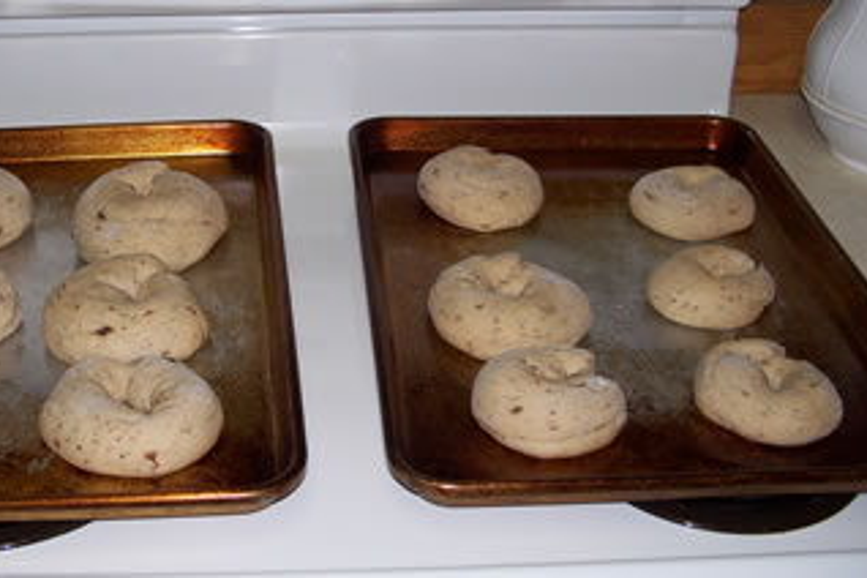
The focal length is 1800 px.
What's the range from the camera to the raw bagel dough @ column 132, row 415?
about 102.5cm

